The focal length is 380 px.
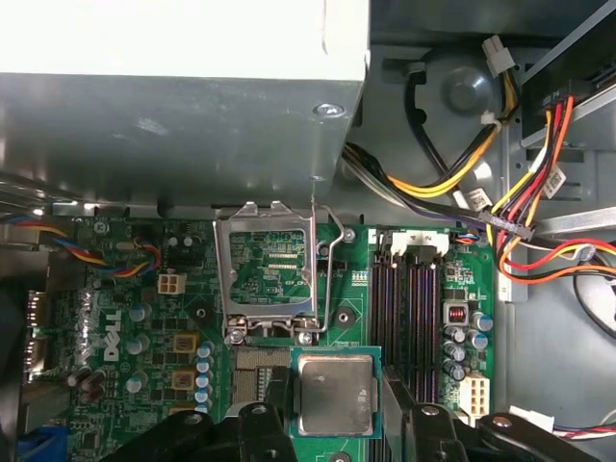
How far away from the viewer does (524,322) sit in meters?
0.217

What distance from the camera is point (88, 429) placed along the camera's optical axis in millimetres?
195

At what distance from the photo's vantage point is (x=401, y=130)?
220 mm

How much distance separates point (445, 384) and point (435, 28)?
19.1 centimetres

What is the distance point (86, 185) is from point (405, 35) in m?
0.183

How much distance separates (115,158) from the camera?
11.9 cm

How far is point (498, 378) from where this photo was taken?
20.8cm

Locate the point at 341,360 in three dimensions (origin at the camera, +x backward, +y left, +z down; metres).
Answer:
(-0.159, -0.014, 0.052)

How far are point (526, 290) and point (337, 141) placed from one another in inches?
6.59

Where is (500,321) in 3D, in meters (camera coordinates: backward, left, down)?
(-0.211, -0.107, 0.048)

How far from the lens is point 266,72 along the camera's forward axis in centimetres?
6.4

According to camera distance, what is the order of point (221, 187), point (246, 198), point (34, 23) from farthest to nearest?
point (246, 198), point (221, 187), point (34, 23)

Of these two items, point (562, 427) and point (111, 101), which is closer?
point (111, 101)

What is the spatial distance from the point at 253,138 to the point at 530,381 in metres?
0.214

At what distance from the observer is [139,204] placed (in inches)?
8.34

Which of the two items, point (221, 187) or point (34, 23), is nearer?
point (34, 23)

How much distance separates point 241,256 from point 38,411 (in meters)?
0.116

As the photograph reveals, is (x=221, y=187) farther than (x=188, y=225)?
No

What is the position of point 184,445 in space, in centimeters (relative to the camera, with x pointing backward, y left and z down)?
(-9.1, 3.0, 5.0)

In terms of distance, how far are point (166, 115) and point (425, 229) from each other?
157 mm

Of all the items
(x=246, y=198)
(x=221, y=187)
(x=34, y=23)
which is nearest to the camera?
(x=34, y=23)

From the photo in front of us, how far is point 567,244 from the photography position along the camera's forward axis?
18.2 centimetres

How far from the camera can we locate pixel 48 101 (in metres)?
0.077
